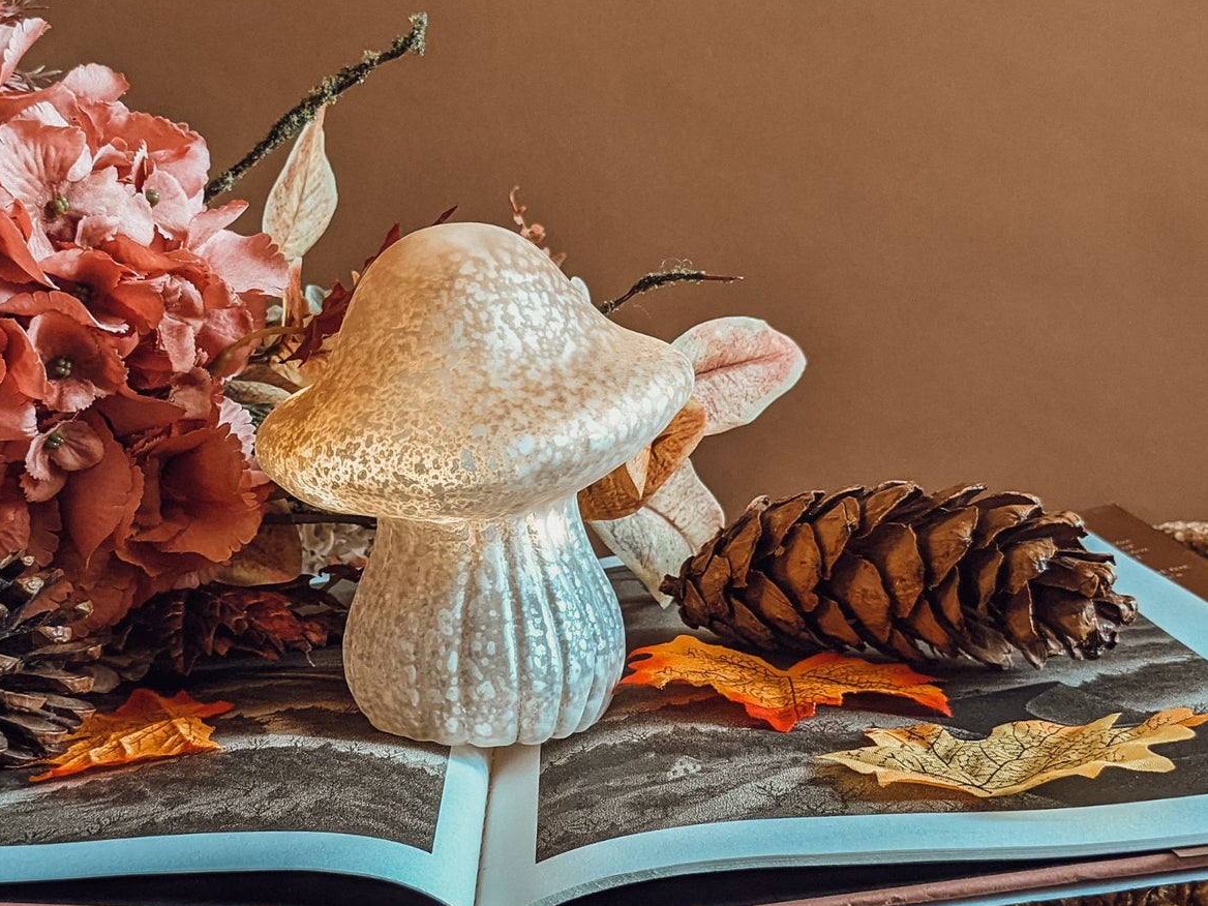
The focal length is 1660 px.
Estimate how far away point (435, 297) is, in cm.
36.4
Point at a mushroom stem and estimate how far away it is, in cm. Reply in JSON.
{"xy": [485, 629], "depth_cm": 37.9}
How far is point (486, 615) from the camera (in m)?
0.379
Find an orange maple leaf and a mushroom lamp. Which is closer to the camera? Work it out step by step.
Orange maple leaf: pixel (776, 681), depth ≈ 39.6 cm
Mushroom lamp: pixel (474, 483), depth ≈ 34.4 cm
Comparison: 34.4 < 39.6
Answer: mushroom lamp
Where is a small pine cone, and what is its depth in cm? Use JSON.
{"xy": [906, 579], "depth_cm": 39.0}
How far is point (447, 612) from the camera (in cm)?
38.0
